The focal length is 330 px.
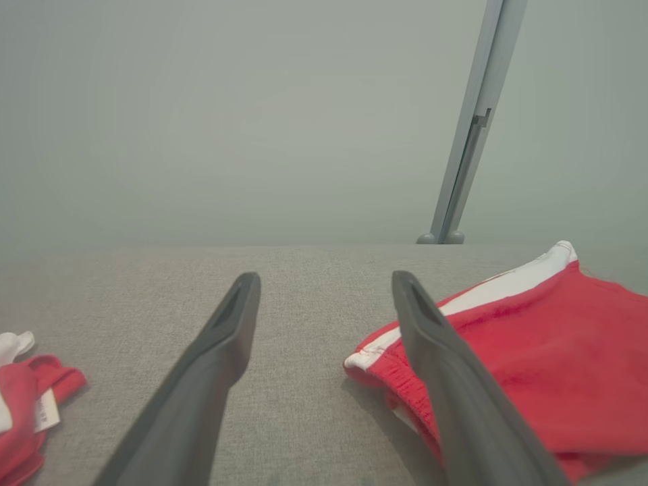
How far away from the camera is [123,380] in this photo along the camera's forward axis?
0.215m

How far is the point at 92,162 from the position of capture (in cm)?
56.9

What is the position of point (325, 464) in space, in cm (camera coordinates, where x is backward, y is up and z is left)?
(-17.2, -12.0, -0.1)

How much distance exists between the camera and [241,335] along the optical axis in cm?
8.2

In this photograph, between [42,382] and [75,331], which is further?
[75,331]

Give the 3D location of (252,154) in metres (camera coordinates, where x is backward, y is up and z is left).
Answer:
(-0.603, 0.159, 0.127)

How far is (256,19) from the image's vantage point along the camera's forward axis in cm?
51.0

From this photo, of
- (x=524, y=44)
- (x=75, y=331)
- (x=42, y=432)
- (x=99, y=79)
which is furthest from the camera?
(x=524, y=44)

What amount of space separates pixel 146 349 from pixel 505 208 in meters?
0.757

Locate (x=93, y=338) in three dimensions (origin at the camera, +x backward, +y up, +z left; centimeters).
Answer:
(-24.9, -7.3, 17.6)

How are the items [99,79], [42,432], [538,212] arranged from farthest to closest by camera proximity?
1. [538,212]
2. [99,79]
3. [42,432]

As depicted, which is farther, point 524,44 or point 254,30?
point 524,44

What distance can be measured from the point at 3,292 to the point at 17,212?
15.14 inches

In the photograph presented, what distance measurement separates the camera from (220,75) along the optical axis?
53.9 cm

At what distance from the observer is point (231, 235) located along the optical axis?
671 mm

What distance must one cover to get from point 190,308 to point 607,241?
39.11 inches

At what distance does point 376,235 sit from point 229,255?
408 mm

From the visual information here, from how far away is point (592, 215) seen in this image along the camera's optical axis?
77.8 centimetres

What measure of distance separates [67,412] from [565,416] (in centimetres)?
29.6

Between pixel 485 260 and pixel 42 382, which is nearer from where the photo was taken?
pixel 42 382

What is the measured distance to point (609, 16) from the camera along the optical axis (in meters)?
0.569

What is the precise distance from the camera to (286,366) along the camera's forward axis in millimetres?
229

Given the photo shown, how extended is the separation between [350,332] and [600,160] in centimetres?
78.2
